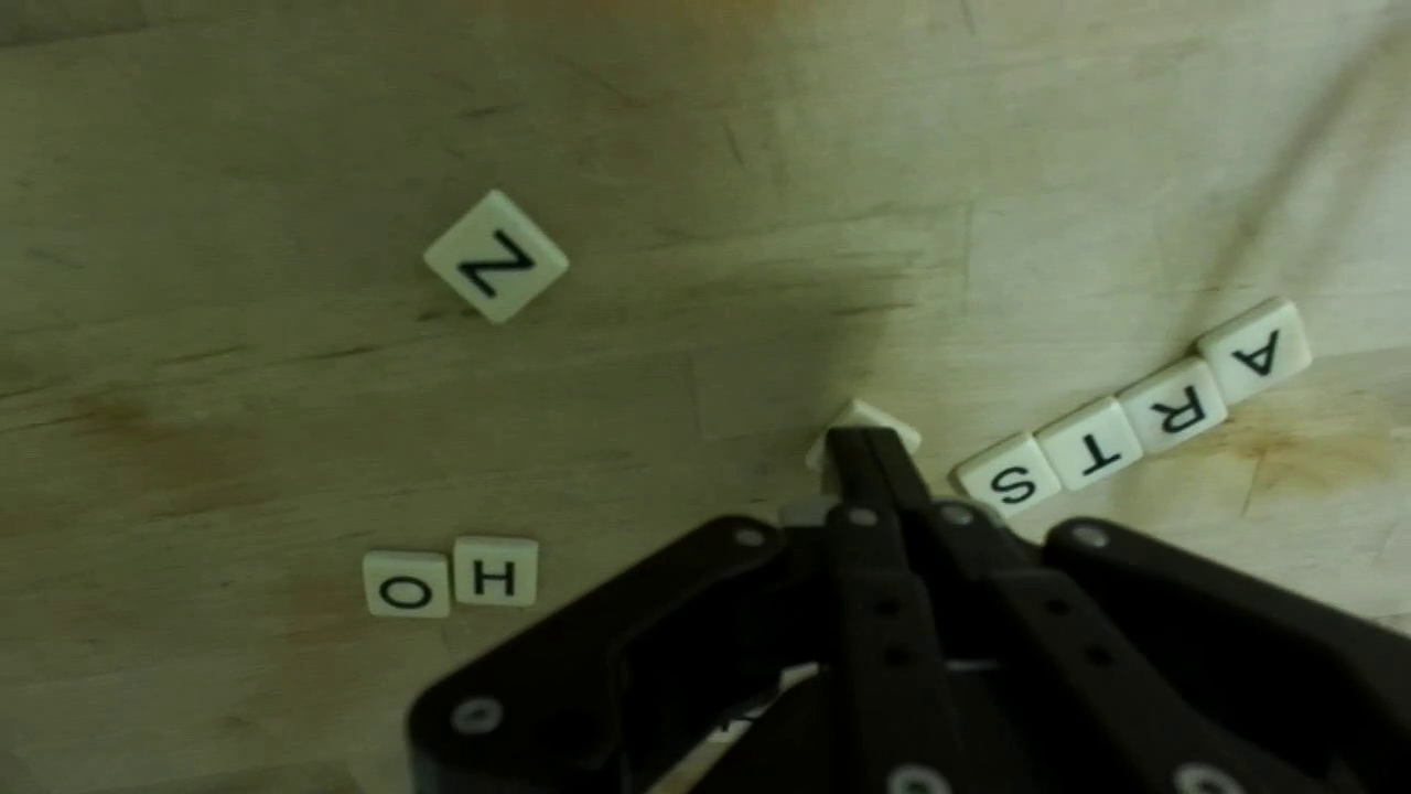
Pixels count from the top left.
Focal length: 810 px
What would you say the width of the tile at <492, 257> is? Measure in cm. 1.8 cm
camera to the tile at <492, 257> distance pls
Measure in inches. 5.6 in
